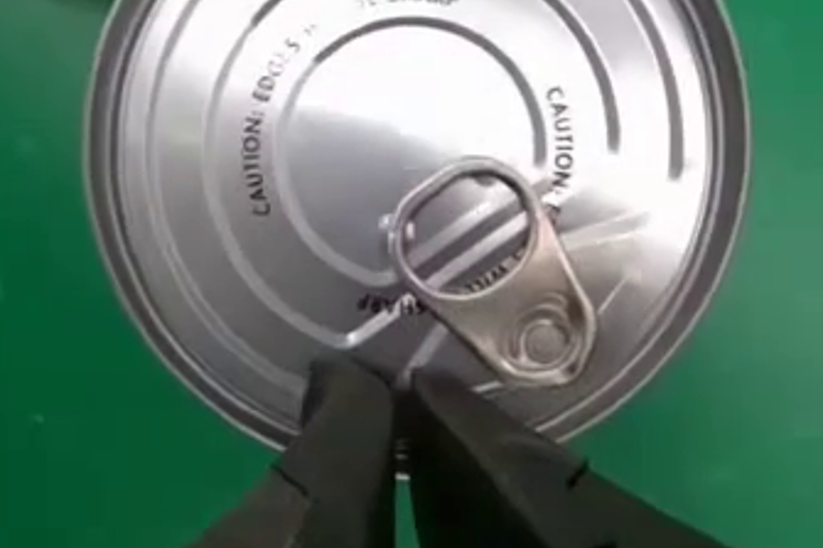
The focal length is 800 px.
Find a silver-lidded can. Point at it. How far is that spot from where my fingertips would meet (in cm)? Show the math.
Where the fingertips would meet: pixel (409, 402), depth ≈ 10.9 cm
Silver-lidded can: pixel (416, 1), depth ≈ 10.1 cm
Ahead = object depth − fingertip depth = 10.1 − 10.9 = -0.8 cm
Right of the fingertips ≈ 0.0 cm
Down from the fingertips ≈ -5.2 cm
Distance = √(ahead² + right² + down²) = √((-0.8)² + 0.0² + (-5.2)²) = 5.3 cm
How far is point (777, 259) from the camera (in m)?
0.125
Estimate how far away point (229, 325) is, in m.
0.104
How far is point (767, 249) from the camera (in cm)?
12.5
